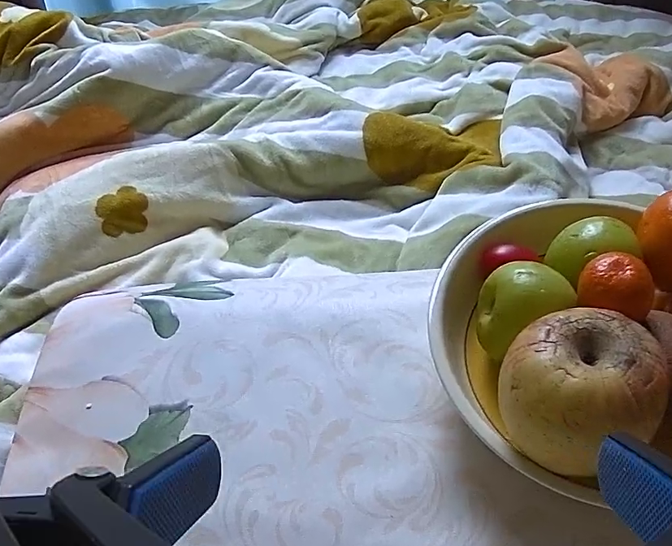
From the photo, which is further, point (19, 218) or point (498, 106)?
point (498, 106)

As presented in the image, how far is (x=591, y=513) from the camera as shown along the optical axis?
236 mm

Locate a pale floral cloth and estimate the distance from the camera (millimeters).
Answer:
[327, 426], 286 millimeters

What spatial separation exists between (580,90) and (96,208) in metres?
0.644

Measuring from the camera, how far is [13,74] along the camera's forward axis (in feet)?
2.717

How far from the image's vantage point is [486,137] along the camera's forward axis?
2.476 feet

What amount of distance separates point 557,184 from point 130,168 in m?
0.490

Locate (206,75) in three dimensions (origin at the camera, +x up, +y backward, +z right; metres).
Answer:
(0.285, -0.838, -0.192)

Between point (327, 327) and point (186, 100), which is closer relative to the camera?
point (327, 327)

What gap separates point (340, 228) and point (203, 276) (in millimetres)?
156

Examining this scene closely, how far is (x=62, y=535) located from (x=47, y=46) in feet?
3.050

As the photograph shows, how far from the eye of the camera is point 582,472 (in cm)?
21.2

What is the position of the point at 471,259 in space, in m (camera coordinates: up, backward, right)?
(0.007, -0.319, 0.072)

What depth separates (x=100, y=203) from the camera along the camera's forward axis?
0.668 meters

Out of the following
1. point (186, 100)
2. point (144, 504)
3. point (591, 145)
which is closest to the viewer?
point (144, 504)

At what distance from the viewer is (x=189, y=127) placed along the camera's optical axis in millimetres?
810

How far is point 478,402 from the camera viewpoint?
0.279 m

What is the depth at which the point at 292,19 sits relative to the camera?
102.5cm
